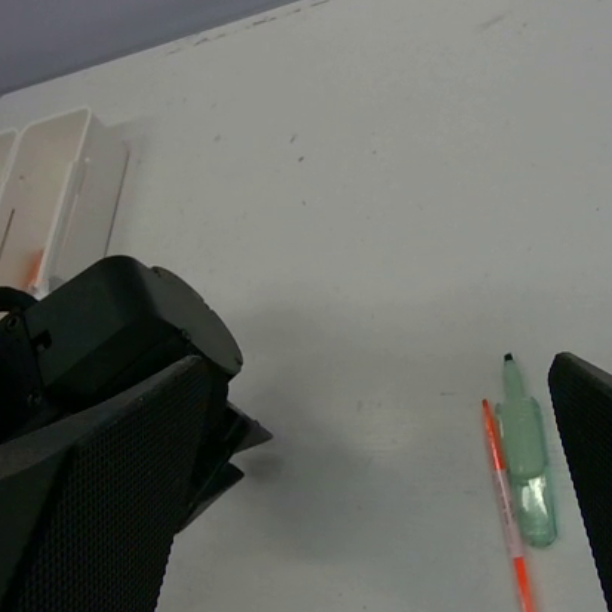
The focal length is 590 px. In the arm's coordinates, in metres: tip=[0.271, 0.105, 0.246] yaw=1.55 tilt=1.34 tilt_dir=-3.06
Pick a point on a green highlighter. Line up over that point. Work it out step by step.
Green highlighter: pixel (517, 412)
Spot straight below the gripper: (532, 473)
Gap right in the image ≈ -0.005 m
Gap up in the image ≈ 0.036 m
Image right, in the arm's axes = (cos(yaw), sin(yaw)) = (cos(1.55), sin(1.55)) = (0.021, 1.000)
Image up, in the arm's axes = (-sin(yaw), cos(yaw)) = (-1.000, 0.021)
Move = gap right × image right + gap up × image up = -0.005 × (0.021, 1.000) + 0.036 × (-1.000, 0.021) = (-0.036, -0.004) m
Target = tip + move = (0.271, 0.105) + (-0.036, -0.004) = (0.235, 0.101) m
Length of the move = √((-0.036)² + (-0.004)²) = 0.036 m
Already lined up (within 0.02 m)? 0.036 ≥ 0.02, so no
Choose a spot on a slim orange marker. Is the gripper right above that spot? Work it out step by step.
Slim orange marker: pixel (511, 534)
Spot straight below the gripper: (532, 473)
Gap right in the image ≈ -0.016 m
Gap up in the image ≈ -0.032 m
Image right, in the arm's axes = (cos(yaw), sin(yaw)) = (cos(1.55), sin(1.55)) = (0.021, 1.000)
Image up, in the arm's axes = (-sin(yaw), cos(yaw)) = (-1.000, 0.021)
Move = gap right × image right + gap up × image up = -0.016 × (0.021, 1.000) + (-0.032) × (-1.000, 0.021) = (0.032, -0.017) m
Target = tip + move = (0.271, 0.105) + (0.032, -0.017) = (0.303, 0.088) m
Length of the move = √(0.032² + (-0.017)²) = 0.036 m
Lined up (within 0.02 m)? 0.036 ≥ 0.02, so no
